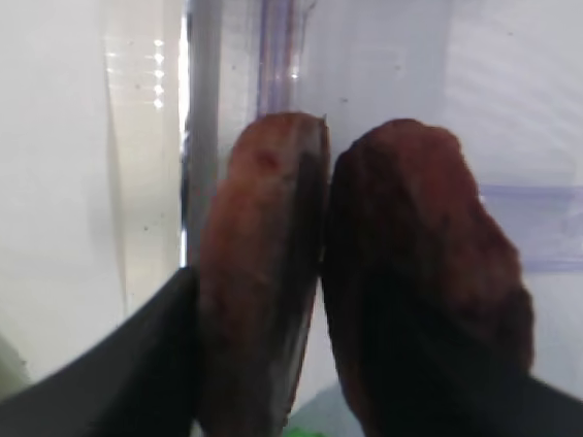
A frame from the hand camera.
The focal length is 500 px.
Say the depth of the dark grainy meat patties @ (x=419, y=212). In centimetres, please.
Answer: 9.9
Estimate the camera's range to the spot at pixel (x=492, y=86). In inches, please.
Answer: 6.9
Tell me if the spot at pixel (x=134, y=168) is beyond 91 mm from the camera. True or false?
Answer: True
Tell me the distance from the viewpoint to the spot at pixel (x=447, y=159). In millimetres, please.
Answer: 102
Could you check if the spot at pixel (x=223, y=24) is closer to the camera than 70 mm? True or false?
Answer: False
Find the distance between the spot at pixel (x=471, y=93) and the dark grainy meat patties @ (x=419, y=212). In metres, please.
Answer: 0.094
